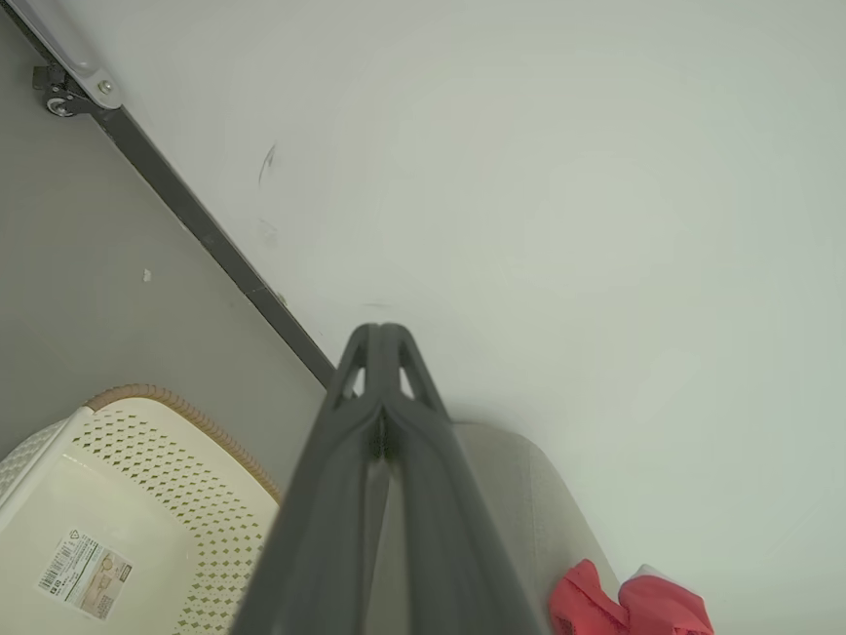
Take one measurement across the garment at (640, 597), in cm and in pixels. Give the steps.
True size ≈ 17.9 cm
Endpoints: (551, 597), (699, 597)
Apparent size = 699 - 551 = 148 px
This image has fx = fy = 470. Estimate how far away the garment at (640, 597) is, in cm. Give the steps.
Depth = focal length · true size / apparent size = 470 · 17.9 / 148 = 56.8 cm
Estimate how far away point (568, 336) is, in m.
0.706
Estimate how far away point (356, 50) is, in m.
0.510
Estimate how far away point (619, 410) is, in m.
0.777
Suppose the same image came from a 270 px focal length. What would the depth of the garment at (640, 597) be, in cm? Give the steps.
Depth = focal length · true size / apparent size = 270 · 17.9 / 148 = 32.7 cm
